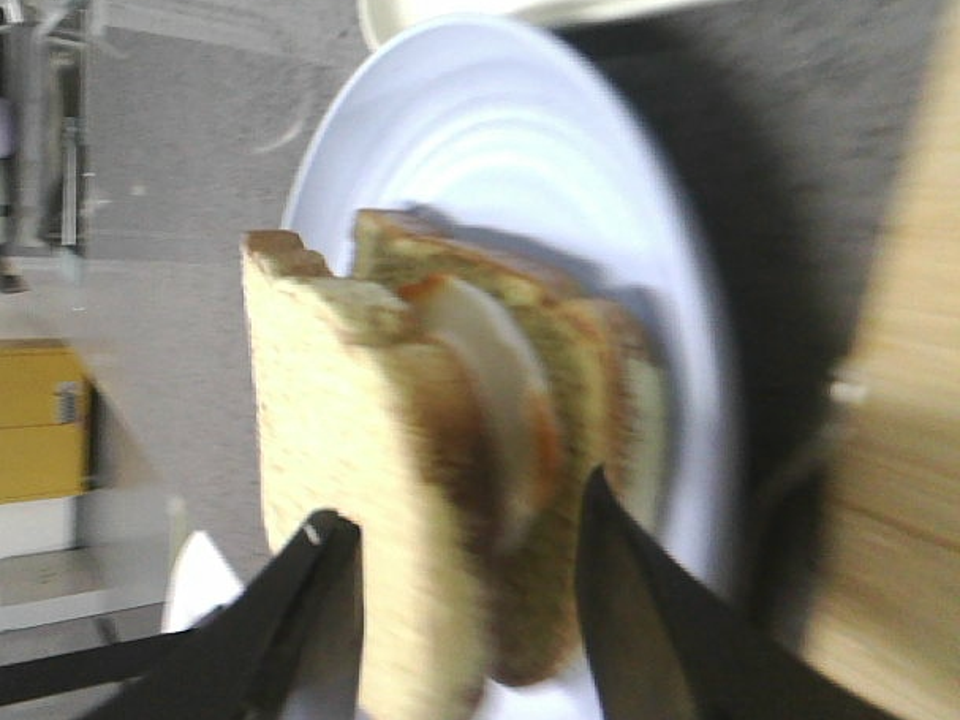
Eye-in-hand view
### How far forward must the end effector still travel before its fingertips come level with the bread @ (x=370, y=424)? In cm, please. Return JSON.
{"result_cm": 4.8}

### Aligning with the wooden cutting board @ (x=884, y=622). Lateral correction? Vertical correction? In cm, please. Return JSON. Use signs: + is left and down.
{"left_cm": -6.7, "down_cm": 1.4}

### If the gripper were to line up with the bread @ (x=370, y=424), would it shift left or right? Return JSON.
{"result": "left"}

